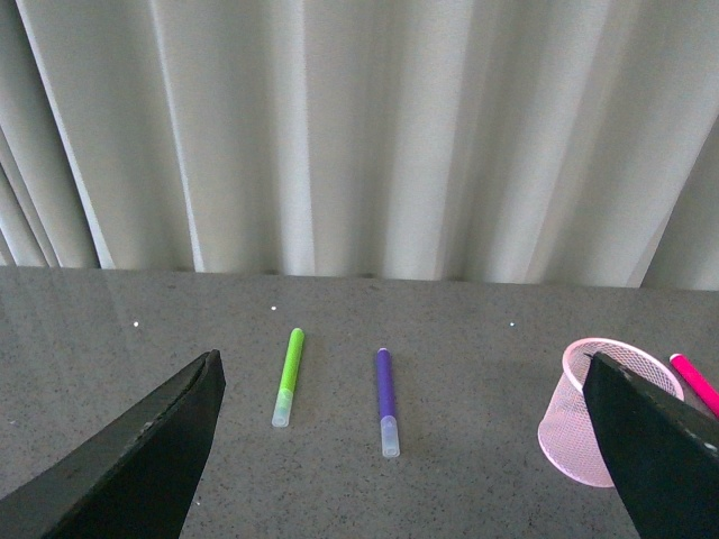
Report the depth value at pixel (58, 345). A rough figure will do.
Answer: 511 mm.
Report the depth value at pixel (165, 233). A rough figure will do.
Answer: 658 mm.
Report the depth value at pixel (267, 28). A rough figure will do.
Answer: 495 mm.
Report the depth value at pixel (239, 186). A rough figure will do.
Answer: 602 mm.
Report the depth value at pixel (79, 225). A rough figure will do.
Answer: 620 mm.
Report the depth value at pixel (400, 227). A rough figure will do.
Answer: 625 mm.
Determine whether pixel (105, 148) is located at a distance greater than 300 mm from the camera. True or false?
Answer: True.
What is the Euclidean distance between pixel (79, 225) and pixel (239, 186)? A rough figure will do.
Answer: 236 mm.
